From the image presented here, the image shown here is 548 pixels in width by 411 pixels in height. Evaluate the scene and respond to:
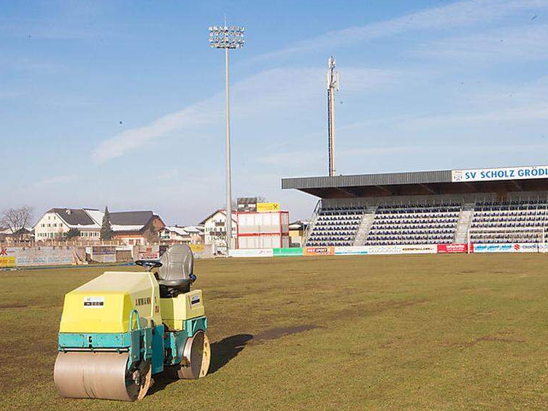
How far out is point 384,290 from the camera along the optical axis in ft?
81.6

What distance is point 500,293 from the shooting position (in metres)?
22.7

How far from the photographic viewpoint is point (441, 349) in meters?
11.8

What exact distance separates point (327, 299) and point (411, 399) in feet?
44.6

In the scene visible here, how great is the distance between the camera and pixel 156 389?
888 centimetres

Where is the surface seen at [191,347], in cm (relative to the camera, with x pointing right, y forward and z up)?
(-117, 920, -201)

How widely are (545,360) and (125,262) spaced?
185ft

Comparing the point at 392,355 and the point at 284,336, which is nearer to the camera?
the point at 392,355

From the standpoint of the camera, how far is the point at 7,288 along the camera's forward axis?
27912 mm

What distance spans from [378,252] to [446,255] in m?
13.8

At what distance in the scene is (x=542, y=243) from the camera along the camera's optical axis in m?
69.6

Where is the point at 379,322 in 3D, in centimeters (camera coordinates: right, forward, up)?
(251, 1572, -280)

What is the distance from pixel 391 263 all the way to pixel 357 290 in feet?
82.9

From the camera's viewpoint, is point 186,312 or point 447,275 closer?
point 186,312

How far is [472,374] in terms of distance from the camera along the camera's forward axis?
9656 mm

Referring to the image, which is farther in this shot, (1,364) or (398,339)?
(398,339)

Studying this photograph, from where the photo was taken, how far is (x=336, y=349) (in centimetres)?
1205

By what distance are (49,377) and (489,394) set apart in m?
6.33

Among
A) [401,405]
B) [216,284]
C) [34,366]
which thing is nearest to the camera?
[401,405]

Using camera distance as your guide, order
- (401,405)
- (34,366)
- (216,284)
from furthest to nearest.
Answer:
(216,284), (34,366), (401,405)

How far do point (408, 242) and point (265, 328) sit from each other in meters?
65.2

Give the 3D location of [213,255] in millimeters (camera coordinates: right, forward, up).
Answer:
(-7363, 78932, -6122)

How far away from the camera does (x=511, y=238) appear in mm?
74006
